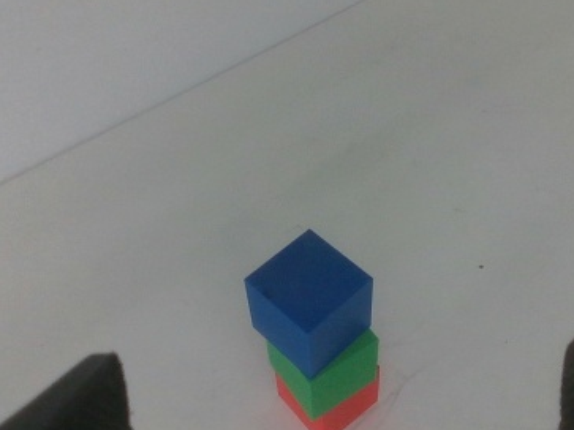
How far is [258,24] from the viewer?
727mm

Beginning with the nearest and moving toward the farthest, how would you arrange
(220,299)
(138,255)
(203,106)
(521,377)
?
(521,377) → (220,299) → (138,255) → (203,106)

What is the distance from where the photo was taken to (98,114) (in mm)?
676

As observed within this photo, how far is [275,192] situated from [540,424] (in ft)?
0.969

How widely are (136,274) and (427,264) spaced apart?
0.238m

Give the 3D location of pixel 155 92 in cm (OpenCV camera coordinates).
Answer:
(-12.6, -11.8, 70.0)

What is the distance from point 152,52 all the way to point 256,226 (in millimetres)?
194

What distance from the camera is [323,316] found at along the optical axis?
369mm

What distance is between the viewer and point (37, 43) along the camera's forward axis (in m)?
0.597

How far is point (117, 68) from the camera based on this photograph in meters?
0.658

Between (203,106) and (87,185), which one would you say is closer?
(87,185)

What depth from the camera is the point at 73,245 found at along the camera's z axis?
627mm

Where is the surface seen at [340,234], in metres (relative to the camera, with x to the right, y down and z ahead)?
(0.045, 0.017, 0.602)

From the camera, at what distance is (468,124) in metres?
0.670

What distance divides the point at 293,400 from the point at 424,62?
40.9 centimetres

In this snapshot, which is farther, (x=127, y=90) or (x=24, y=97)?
(x=127, y=90)

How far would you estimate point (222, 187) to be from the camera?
654mm

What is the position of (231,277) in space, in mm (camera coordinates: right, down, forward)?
(-45, 51, 585)

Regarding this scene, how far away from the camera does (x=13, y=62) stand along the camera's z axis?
1.952ft

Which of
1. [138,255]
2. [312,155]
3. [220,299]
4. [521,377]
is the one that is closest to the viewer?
[521,377]

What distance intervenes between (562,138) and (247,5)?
32.6 cm

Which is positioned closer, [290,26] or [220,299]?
[220,299]

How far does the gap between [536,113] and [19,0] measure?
1.505ft
